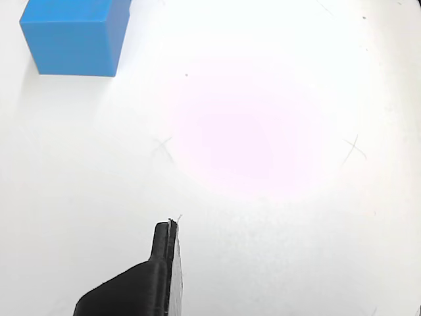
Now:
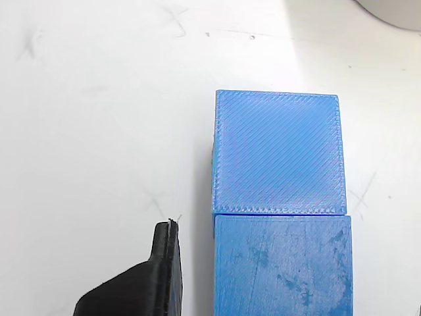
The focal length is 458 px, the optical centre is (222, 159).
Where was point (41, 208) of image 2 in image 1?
out of view
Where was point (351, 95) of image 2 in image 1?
out of view
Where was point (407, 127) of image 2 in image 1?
out of view
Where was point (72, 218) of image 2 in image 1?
out of view
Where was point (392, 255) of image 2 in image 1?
[187, 38]
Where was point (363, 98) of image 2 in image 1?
out of view
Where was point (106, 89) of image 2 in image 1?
out of view
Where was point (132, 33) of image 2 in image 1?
out of view
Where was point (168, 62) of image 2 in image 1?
out of view
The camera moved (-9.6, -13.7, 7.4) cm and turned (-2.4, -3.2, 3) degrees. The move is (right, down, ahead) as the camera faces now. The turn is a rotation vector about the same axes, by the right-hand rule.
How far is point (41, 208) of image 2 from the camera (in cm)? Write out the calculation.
In image 1: out of view, so can't triangulate
Depth by eye ≈ 21.1 cm
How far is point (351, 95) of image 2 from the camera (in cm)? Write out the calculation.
In image 1: out of view, so can't triangulate
Depth by eye ≈ 24.0 cm
